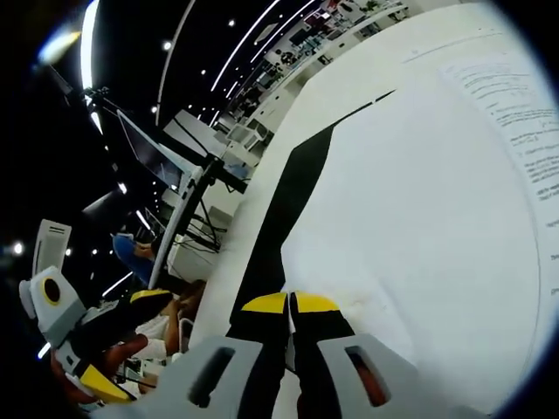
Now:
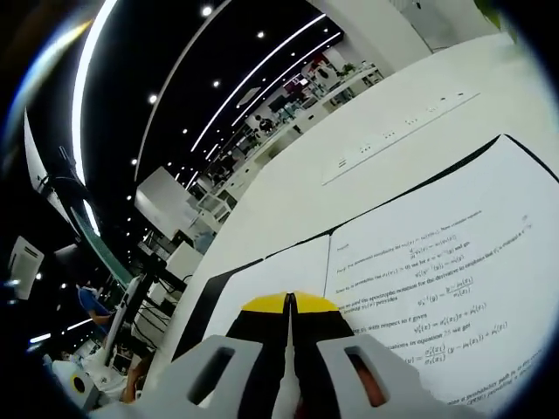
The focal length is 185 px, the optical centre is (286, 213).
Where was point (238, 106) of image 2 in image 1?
[255, 43]
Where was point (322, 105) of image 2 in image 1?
[352, 34]
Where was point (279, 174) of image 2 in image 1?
[335, 74]
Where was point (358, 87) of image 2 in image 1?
[384, 23]
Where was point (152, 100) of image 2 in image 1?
[166, 47]
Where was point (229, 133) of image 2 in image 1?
[248, 70]
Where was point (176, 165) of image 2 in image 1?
[197, 106]
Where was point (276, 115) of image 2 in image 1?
[297, 49]
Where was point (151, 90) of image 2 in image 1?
[164, 37]
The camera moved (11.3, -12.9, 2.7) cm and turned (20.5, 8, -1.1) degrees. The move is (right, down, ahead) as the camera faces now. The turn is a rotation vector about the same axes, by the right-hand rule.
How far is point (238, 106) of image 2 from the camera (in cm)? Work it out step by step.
Same point in image 1: (255, 43)
Lens distortion: too large to triangulate
Estimated depth ~ 502.9 cm
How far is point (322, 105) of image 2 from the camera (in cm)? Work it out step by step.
Same point in image 1: (352, 34)
Lens distortion: too large to triangulate
Estimated depth ~ 179.2 cm
